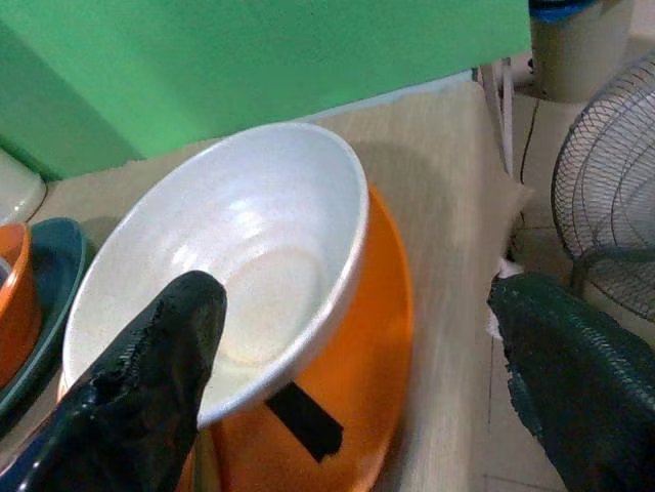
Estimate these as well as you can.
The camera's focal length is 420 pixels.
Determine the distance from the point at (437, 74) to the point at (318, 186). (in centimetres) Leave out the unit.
13.2
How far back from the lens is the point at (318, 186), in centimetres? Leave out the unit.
21.3
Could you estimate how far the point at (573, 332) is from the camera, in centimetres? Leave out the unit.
6.9
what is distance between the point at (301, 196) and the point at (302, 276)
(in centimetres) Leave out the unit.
4.3
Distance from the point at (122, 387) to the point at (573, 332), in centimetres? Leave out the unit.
7.4
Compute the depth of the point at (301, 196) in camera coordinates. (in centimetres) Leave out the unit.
22.3
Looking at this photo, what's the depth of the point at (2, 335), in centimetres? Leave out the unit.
27.1
